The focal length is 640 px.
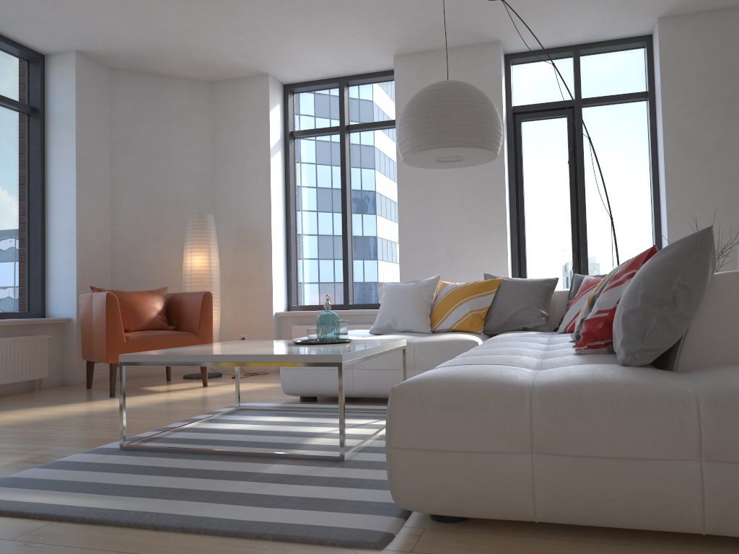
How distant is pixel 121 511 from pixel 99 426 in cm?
174

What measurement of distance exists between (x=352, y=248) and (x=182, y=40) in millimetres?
2512

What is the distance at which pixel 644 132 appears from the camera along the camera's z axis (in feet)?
19.1

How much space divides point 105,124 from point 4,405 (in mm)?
2831

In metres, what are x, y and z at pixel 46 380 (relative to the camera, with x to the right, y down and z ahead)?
(-2.76, 0.88, 5.47)

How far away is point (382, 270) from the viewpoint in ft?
21.4

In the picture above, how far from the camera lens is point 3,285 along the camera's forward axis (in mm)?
5481

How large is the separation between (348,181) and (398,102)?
3.25ft

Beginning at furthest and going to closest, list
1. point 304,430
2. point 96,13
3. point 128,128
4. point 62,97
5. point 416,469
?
point 128,128 > point 62,97 > point 96,13 > point 304,430 > point 416,469

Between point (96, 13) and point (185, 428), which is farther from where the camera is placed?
point (96, 13)

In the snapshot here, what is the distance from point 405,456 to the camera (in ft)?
5.97

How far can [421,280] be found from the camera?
191 inches

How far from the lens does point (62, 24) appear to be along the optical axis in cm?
522

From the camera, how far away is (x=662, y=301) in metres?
1.96

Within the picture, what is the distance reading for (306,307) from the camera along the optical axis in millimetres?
6605

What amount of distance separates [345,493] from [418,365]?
191cm

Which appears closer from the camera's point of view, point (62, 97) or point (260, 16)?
point (260, 16)

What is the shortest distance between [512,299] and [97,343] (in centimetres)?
313

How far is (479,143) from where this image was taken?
3.39m

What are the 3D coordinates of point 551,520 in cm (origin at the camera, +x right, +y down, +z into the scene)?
(49, 66, 173)

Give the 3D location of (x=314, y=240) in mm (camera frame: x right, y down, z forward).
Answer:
(-582, -384, 6741)

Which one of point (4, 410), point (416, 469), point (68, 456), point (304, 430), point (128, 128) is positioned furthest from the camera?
point (128, 128)

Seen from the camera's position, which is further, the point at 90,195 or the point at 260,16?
the point at 90,195
